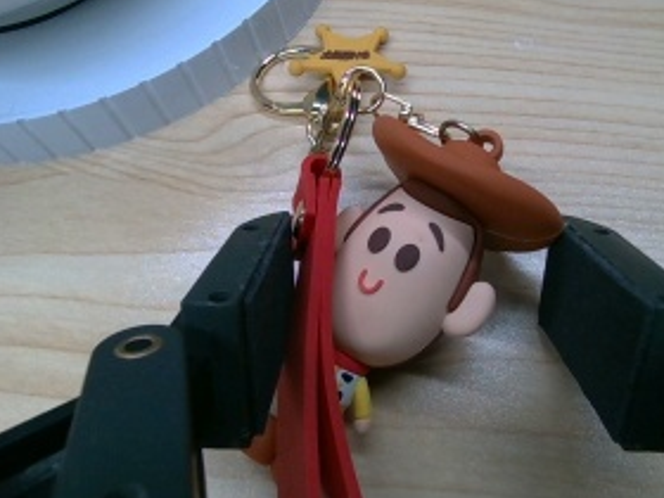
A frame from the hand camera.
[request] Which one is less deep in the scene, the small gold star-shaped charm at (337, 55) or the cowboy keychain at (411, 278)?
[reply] cowboy keychain
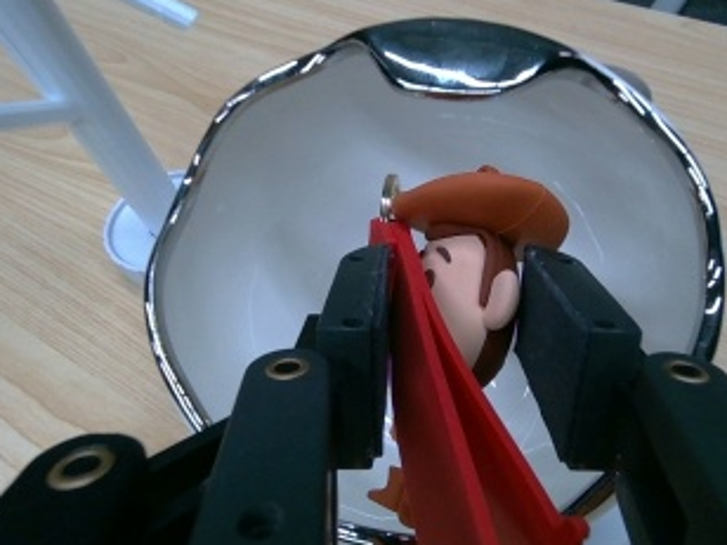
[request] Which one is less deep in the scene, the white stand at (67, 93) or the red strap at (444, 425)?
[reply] red strap
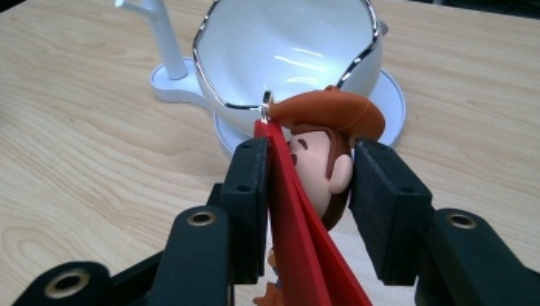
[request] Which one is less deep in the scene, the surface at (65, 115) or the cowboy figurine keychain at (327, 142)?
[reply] cowboy figurine keychain at (327, 142)
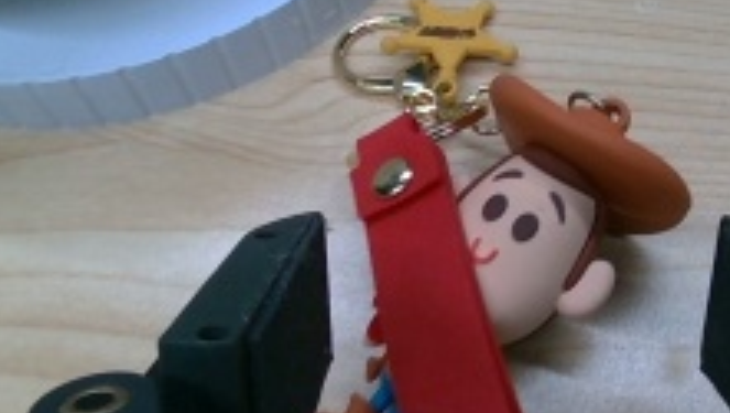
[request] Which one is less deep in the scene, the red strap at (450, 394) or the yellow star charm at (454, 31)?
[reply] red strap
